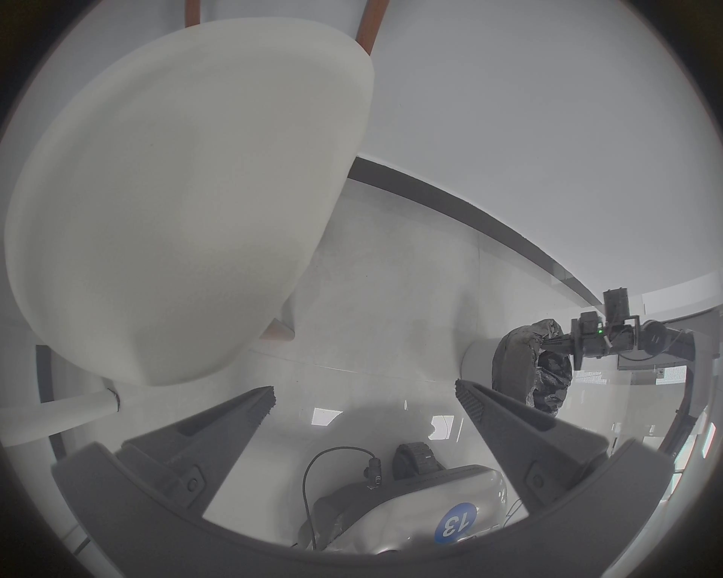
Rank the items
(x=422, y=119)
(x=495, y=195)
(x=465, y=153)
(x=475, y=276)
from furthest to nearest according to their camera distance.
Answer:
(x=475, y=276), (x=495, y=195), (x=465, y=153), (x=422, y=119)

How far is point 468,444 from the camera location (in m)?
0.47

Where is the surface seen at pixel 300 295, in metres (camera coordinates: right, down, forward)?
(-0.144, 0.012, 0.450)

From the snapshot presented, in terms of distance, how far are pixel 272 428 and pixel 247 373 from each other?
14.3 centimetres

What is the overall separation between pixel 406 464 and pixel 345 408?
0.20 metres

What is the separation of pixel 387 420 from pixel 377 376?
0.13 meters

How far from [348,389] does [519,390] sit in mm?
376

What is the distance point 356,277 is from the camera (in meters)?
0.49

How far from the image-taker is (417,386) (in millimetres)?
475

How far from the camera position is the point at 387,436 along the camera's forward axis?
0.43 meters

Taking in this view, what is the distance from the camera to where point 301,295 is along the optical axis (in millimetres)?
451

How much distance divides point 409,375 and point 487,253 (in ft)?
1.69

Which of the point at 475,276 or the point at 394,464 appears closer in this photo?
the point at 394,464

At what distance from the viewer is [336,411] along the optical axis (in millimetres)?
417

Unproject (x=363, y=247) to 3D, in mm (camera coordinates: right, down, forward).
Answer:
(5, -115, 514)

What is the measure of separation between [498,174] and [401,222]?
1.009ft

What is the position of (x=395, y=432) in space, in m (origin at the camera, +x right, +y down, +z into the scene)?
(0.089, 0.373, 0.436)

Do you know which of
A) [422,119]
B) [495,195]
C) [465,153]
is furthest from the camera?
[495,195]

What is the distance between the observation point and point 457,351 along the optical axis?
1.721 feet

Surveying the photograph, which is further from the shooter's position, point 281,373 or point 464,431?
point 464,431

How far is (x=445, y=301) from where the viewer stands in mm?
545

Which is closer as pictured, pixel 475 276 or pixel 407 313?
pixel 407 313

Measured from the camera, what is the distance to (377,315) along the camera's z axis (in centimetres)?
48.7
